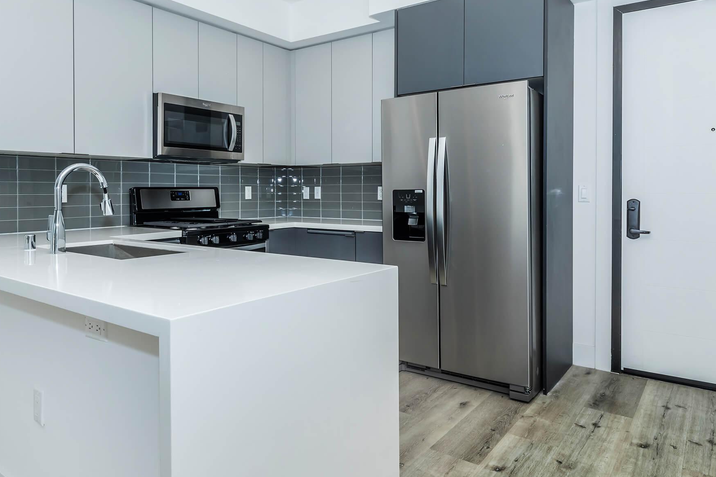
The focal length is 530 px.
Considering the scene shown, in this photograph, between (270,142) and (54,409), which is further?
(270,142)

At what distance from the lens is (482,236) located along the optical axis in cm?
295

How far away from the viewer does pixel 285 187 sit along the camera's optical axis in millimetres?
4660

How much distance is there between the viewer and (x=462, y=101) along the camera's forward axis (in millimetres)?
2935

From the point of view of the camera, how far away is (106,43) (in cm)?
283

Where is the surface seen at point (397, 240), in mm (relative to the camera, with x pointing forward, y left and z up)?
(3243, -231, -9)

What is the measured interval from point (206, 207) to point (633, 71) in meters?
2.87

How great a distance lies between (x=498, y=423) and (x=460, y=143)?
144 centimetres

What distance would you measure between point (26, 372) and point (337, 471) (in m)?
1.02

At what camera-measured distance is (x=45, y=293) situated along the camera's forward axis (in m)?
1.23

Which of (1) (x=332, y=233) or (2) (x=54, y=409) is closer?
(2) (x=54, y=409)

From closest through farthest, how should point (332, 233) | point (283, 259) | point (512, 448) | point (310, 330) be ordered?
point (310, 330) < point (283, 259) < point (512, 448) < point (332, 233)

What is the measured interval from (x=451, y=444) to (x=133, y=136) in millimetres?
2358

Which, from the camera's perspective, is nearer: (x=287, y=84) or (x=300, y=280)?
(x=300, y=280)

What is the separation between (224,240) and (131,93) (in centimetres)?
101

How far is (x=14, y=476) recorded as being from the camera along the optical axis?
171 centimetres

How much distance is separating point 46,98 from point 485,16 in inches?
94.0

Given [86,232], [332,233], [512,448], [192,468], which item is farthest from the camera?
[332,233]

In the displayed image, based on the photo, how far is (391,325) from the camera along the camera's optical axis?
165cm

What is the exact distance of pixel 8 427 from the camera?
1725mm

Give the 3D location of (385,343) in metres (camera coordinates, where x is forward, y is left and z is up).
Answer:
(1.64, -0.08, -0.32)

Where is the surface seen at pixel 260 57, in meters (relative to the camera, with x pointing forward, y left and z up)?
(3.94, 0.74, 1.37)

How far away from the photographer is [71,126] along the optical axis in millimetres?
2677
